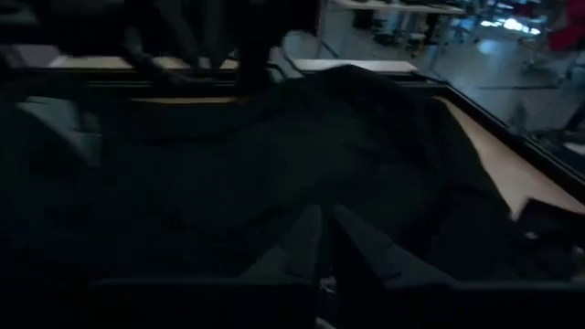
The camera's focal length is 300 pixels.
> Let me know the depth of the surface at <544, 209>. Measure in m. Return JSON.
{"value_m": 0.284}
> distance from camera to the surface at <485, 97>? Measure in m. Return JSON.
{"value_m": 2.961}
> So how far away from us is the surface at <395, 74> in this picture? Measure in m. Return JSON.
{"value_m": 0.607}
> How far does the camera sit from the surface at <403, 171>? Measure in m. Return JSON.
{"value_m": 0.303}
> Need depth of the surface at <248, 175> from the camera. Measure in m. Return JSON.
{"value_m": 0.280}
> Say whether the surface at <414, 25> sits closer to the lens than the surface at <111, 92> does. Return JSON.
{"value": false}
